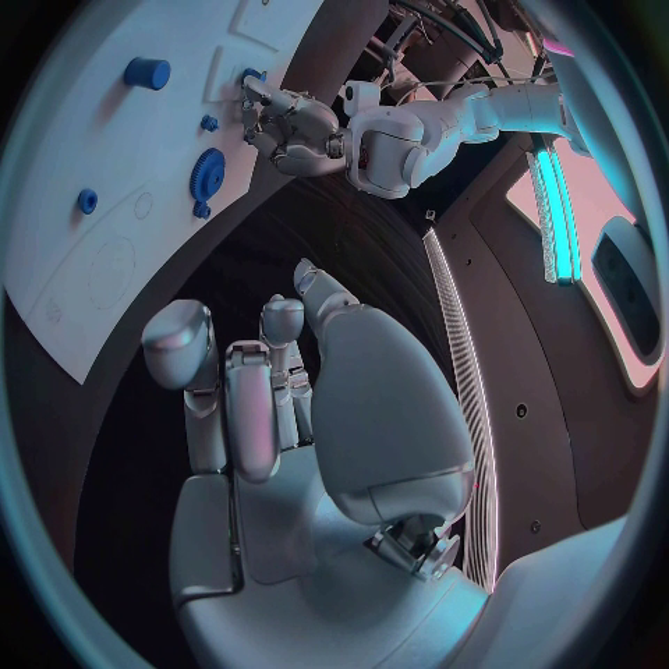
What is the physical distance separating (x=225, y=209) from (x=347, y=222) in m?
1.359

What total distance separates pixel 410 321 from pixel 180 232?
1451 mm

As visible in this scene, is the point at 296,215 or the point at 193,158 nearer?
the point at 193,158

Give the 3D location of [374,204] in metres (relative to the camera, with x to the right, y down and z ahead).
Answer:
(0.549, -1.283, 2.065)

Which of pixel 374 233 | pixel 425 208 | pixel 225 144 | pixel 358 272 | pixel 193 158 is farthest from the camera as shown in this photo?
pixel 425 208

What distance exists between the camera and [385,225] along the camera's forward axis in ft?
6.391

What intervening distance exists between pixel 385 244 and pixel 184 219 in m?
1.772

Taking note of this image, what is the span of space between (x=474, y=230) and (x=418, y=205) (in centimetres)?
118.8

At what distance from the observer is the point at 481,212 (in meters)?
1.735

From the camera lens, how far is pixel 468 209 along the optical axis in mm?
1965

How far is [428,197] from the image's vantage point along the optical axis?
8.316 ft

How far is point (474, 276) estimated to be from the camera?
62.92 inches

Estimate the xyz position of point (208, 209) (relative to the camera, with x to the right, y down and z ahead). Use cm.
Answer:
(-17.3, -14.3, 21.3)

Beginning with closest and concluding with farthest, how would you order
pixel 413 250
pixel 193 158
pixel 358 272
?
pixel 193 158, pixel 358 272, pixel 413 250

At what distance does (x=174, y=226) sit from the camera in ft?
0.594

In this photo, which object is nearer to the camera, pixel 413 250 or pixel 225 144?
pixel 225 144

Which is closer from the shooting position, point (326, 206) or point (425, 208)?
point (326, 206)

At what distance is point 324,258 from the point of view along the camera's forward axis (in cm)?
112.2

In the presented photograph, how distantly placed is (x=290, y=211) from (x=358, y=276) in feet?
1.923

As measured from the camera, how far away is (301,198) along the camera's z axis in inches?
50.63

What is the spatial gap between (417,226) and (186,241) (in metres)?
3.446

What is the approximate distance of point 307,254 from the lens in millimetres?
1056

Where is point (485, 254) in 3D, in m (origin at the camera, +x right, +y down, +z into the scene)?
(1.677, -0.690, 1.539)
